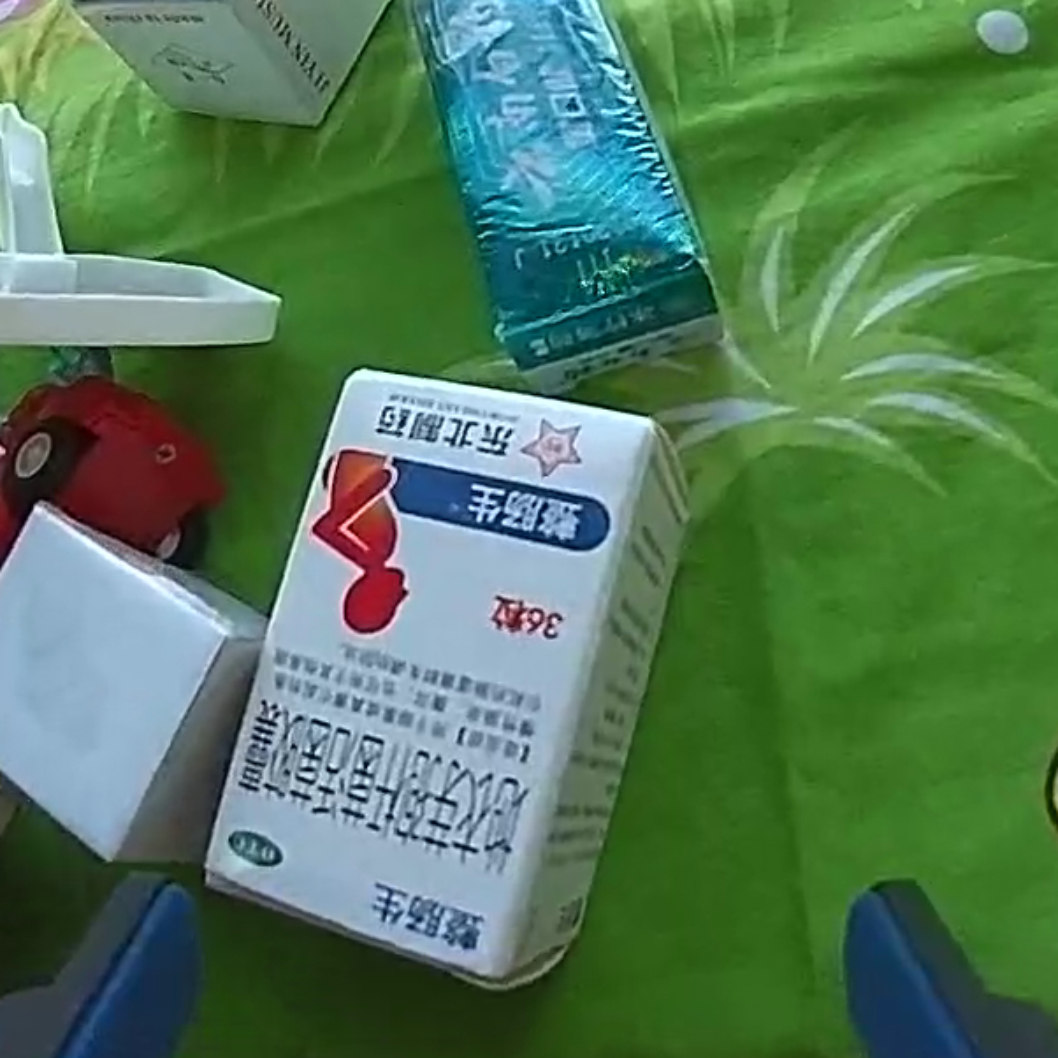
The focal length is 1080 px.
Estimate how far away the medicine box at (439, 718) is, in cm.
12.6
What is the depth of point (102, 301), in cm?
14.1
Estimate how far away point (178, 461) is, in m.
0.168
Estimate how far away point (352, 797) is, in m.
0.122
